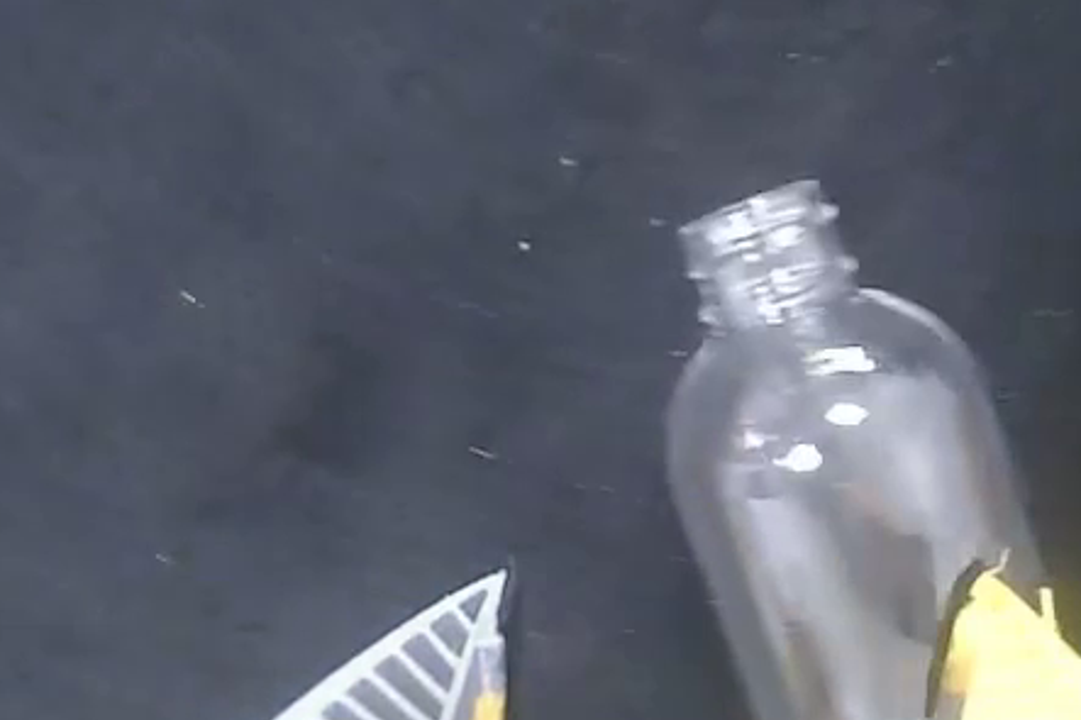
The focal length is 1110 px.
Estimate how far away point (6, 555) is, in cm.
16.7
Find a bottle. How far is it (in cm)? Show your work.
Position in the image: (840, 464)
Opposite edges: (712, 598), (1016, 490)
Span in the image = √((1016 − 712)² + (598 − 490)²) = 323 px
Physical span ≈ 4.9 cm
Depth = focal length × physical span / span in the image = 1110 × 4.9 / 323 = 16.8 cm
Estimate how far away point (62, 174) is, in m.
0.155
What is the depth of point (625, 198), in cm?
15.5
